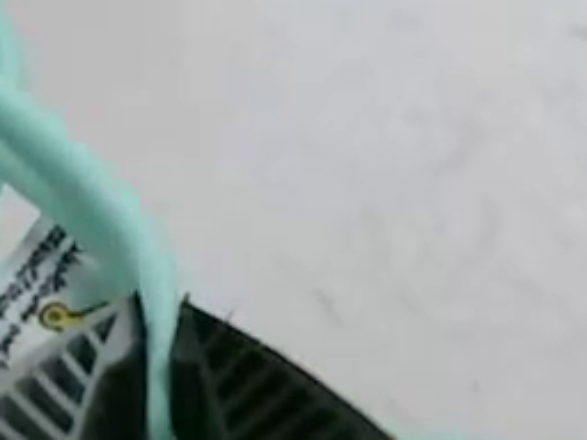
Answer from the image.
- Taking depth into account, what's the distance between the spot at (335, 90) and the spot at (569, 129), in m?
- It's about 0.090 m.
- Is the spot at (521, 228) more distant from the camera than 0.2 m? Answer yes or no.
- yes
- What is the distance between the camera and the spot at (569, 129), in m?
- Roughly 0.391 m.
